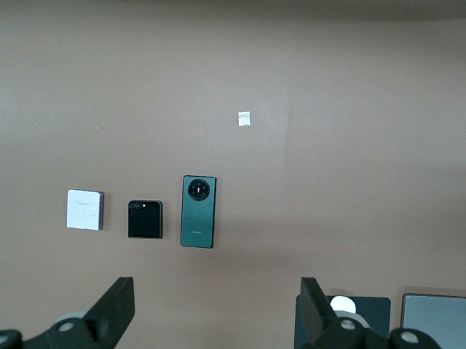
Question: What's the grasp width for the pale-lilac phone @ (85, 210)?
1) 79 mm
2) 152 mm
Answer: 1)

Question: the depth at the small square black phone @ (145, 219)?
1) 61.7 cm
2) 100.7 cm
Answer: 1)

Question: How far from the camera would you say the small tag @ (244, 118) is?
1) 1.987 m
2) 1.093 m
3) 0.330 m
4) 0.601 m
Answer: 4)

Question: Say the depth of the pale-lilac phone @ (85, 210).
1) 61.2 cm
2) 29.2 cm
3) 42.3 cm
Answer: 1)

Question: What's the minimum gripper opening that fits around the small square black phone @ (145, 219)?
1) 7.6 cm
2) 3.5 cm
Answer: 1)

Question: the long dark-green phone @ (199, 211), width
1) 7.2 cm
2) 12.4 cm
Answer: 1)

